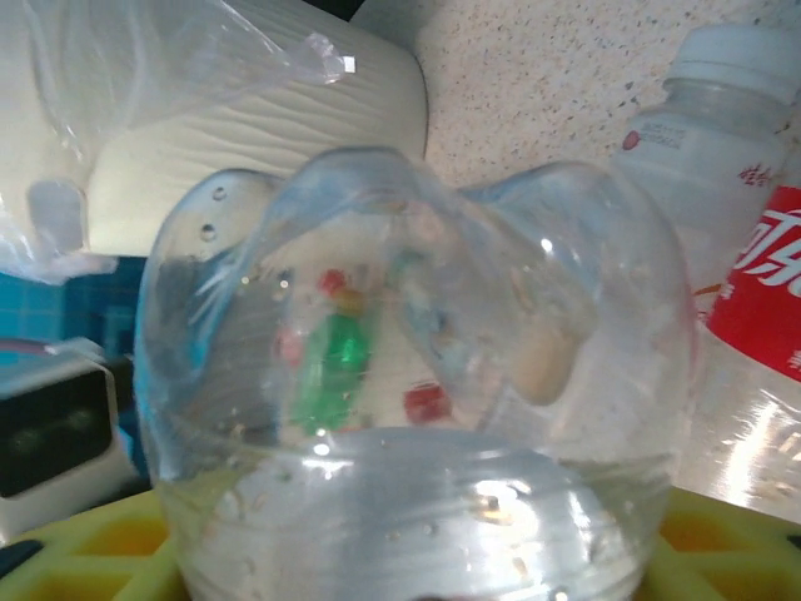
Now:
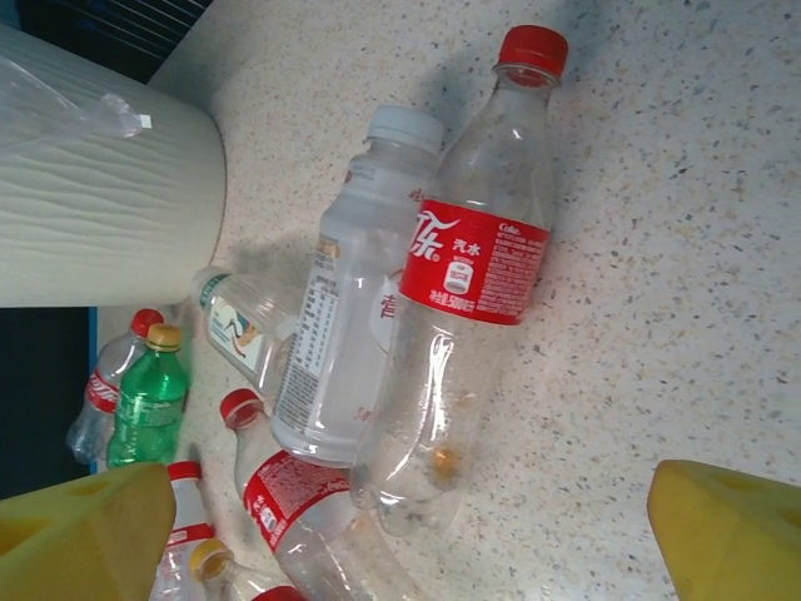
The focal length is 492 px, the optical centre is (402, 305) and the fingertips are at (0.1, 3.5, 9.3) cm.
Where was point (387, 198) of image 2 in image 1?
[700, 178]
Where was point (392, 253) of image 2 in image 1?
[695, 265]
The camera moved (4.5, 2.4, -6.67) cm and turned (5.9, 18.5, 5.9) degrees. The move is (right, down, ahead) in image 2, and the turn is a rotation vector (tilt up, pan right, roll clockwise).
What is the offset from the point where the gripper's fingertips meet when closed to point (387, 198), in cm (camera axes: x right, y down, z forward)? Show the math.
Same point in image 1: (700, 178)
Lens distortion: small
With the camera's turn undone = (700, 178) rotated by (-5.9, -18.5, -5.9) degrees = (500, 225)
Disparity in x = 500 − 387 = 113 px
Pixels from centre = 500 − 402 = 98 px
Depth = (focal length × move right − pixels from centre × move ahead) ÷ disparity = (492 × 4.5 − 98 × (-6.67)) ÷ 113 = (2214 − (-653.66)) ÷ 113 = 2867.66 ÷ 113 = 25.4 cm
Right of the camera = (x − centre x) × depth ÷ focal length = (387 − 402) × 25.4 ÷ 492 = -0.8 cm
Down from the camera = (y − centre y) × depth ÷ focal length = (198 − 305) × 25.4 ÷ 492 = -5.5 cm
From the fingertips = (right, down, depth) − fingertips = (-0.8, -5.5, 25.4) − (0.1, 3.5, 9.3) = (-0.9, -9.0, 16.1) cm
Between the fingers? no
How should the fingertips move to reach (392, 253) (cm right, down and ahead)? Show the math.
Same point in image 1: (695, 265)
Lens distortion: small
With the camera's turn undone = (695, 265) rotated by (-5.9, -18.5, -5.9) degrees = (506, 299)
Disparity in x = 506 − 392 = 114 px
Pixels from centre = 506 − 402 = 104 px
Depth = (focal length × move right − pixels from centre × move ahead) ÷ disparity = (492 × 4.5 − 104 × (-6.67)) ÷ 114 = (2214 − (-693.68)) ÷ 114 = 2907.68 ÷ 114 = 25.5 cm
Right of the camera = (x − centre x) × depth ÷ focal length = (392 − 402) × 25.5 ÷ 492 = -0.5 cm
Down from the camera = (y − centre y) × depth ÷ focal length = (253 − 305) × 25.5 ÷ 492 = -2.7 cm
From the fingertips = (right, down, depth) − fingertips = (-0.5, -2.7, 25.5) − (0.1, 3.5, 9.3) = (-0.6, -6.2, 16.2) cm
Between the fingers? no
